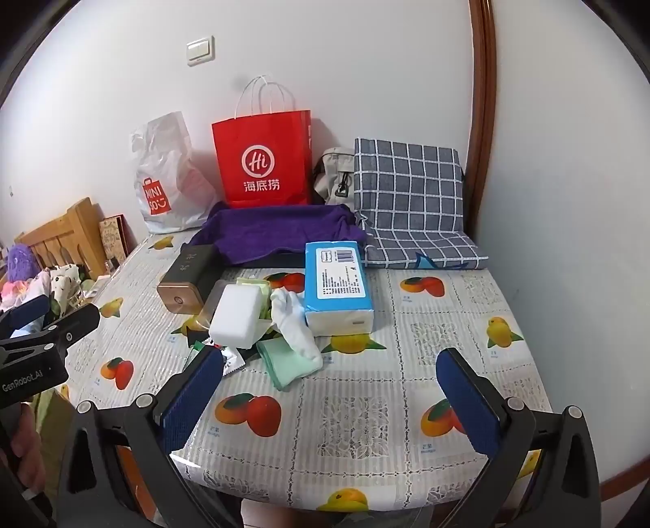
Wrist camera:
(1) Comparing the blue box near (337, 295) with the white sponge, which is smaller in real life?
Solution: The white sponge
(2) To end up at the blue box near (337, 295), should the white sponge be nudged left or right?
Solution: Right
